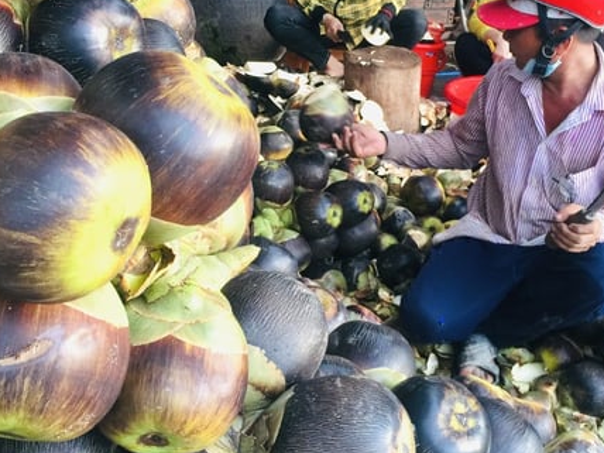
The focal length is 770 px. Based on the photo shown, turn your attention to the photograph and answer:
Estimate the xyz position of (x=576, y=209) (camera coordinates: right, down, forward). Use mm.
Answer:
(930, -58, 2603)

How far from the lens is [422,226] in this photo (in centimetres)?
359

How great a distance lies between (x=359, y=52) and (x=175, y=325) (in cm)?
376

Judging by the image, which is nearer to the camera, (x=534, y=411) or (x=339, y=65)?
(x=534, y=411)

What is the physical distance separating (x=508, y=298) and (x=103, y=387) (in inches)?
91.6

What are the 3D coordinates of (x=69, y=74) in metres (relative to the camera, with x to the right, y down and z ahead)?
(-0.43, -0.28, 1.42)

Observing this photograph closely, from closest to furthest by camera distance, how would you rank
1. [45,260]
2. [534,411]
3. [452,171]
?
[45,260]
[534,411]
[452,171]

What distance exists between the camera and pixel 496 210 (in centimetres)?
313

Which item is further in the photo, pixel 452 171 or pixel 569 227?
pixel 452 171

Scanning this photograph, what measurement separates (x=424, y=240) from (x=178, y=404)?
95.9 inches

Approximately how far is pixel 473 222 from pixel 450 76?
4.29 m

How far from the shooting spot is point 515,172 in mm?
2945

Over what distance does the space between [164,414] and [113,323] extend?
15 cm

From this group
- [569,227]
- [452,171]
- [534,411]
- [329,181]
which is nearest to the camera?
[534,411]

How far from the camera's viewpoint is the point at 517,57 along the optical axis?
2.80 meters

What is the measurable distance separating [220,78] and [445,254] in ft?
6.63

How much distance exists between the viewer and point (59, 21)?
157 centimetres

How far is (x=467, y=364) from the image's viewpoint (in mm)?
2957

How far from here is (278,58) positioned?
6.46 meters

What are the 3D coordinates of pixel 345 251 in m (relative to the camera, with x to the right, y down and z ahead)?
(0.18, 0.11, 3.23)

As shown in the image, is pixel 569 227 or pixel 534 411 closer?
pixel 534 411

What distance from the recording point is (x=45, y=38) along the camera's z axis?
1.58m

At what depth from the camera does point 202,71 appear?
1176 millimetres
